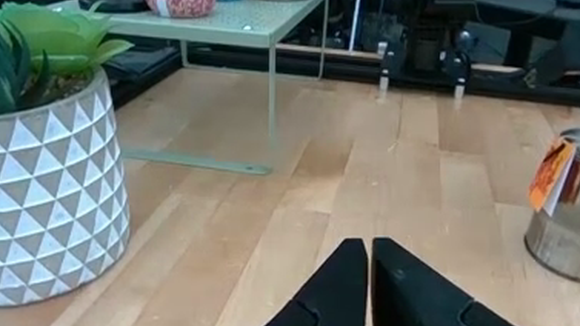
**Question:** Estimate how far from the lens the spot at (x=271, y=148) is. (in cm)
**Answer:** Approx. 49.1 cm.

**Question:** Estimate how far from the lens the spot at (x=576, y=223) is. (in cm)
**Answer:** Approx. 34.2 cm.

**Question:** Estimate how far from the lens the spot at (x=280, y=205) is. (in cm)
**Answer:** Approx. 42.1 cm.

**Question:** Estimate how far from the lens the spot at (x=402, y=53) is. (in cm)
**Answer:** Approx. 73.6 cm.

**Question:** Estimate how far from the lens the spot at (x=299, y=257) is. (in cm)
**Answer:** Approx. 35.7 cm.

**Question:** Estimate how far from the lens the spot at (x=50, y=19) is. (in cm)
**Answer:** Approx. 28.3 cm.

